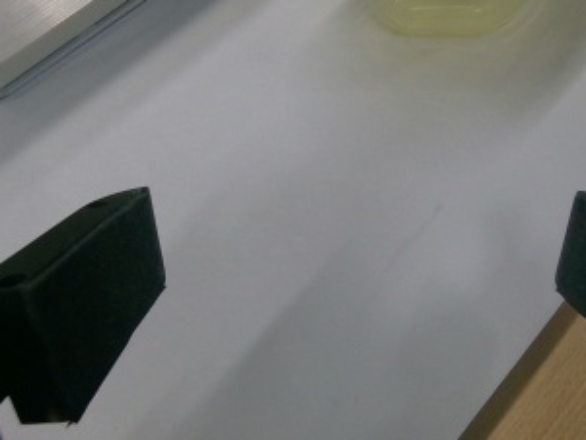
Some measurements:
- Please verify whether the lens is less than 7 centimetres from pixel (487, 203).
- nope
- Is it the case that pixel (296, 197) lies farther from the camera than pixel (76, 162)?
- nope
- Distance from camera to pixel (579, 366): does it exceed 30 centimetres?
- nope
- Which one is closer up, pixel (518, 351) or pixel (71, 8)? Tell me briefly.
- Looks like pixel (518, 351).
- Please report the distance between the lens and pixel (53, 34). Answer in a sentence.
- The camera is 22.2 centimetres from pixel (53, 34).
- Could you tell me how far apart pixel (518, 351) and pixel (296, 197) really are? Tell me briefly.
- Approximately 8.6 centimetres.
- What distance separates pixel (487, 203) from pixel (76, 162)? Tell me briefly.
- About 16.8 centimetres, straight-line.
